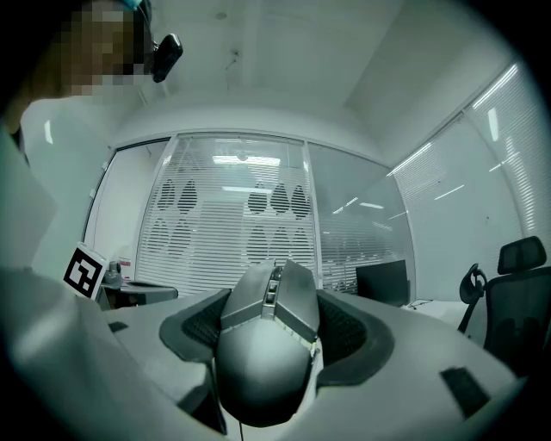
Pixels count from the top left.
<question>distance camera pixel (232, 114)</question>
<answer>1015 mm</answer>
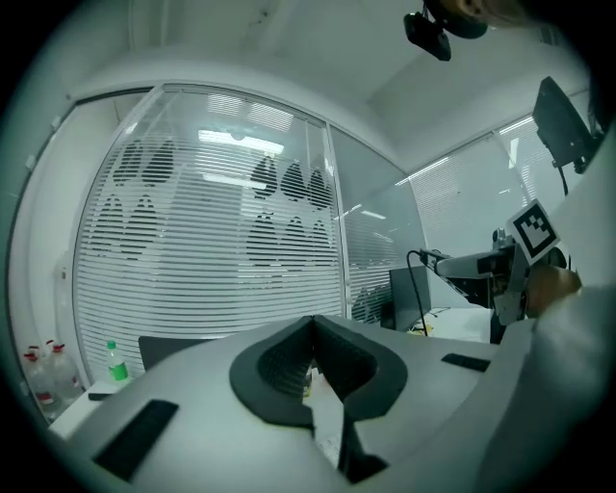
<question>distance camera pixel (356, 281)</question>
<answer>769 mm</answer>
